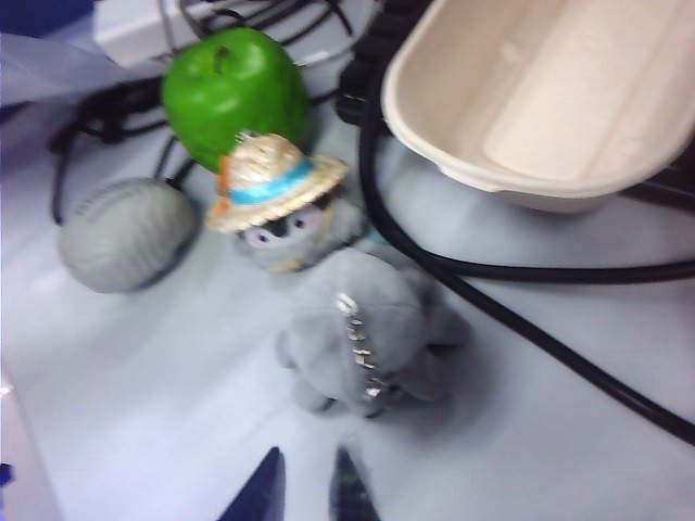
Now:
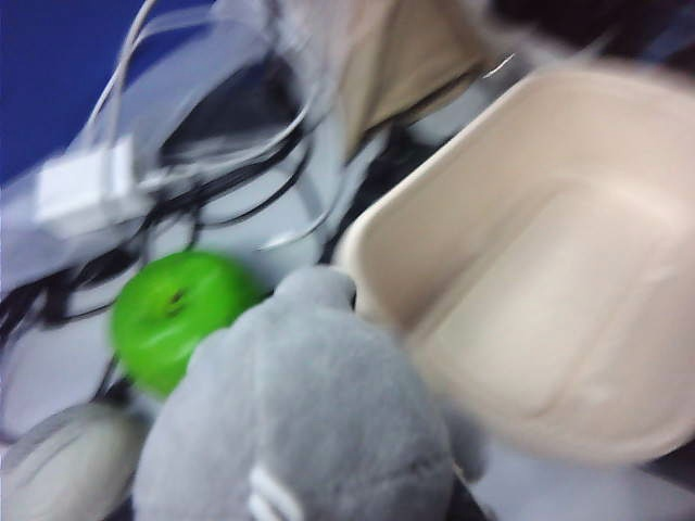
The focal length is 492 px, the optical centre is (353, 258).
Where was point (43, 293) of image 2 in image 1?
[102, 114]
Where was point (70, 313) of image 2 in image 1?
[125, 128]
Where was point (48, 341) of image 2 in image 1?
[107, 154]
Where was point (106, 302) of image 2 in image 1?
[156, 122]
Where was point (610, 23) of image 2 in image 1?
out of view
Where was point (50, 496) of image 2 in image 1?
[110, 233]
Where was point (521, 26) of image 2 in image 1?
out of view
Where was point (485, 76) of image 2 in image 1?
out of view
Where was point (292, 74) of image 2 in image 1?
out of view
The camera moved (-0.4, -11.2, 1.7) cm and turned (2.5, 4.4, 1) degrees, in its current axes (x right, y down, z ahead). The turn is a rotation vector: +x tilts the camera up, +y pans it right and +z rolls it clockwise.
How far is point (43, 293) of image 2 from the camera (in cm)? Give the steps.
Match in image 1: (102, 114)
Lens distortion: small
Corrected for the turn = (102, 114) rotated by (-2.5, -4.4, -1) degrees = (53, 136)
Disparity in y = 136 - 293 = -157 px
Pixels from centre = 136 - 258 = -122 px
Depth = (focal length × move down - pixels from centre × move ahead) / disparity = (492 × (-11.2) - (-122) × 1.7) / (-157) = (-5510.4 - (-207.4)) / (-157) = -5303 / (-157) = 33.8 cm
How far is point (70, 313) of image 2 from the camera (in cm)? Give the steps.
Match in image 1: (125, 128)
Lens distortion: small
Corrected for the turn = (125, 128) rotated by (-2.5, -4.4, -1) degrees = (78, 150)
Disparity in y = 150 - 313 = -163 px
Pixels from centre = 150 - 258 = -108 px
Depth = (focal length × move down - pixels from centre × move ahead) / disparity = (492 × (-11.2) - (-108) × 1.7) / (-163) = (-5510.4 - (-183.6)) / (-163) = -5326.8 / (-163) = 32.7 cm
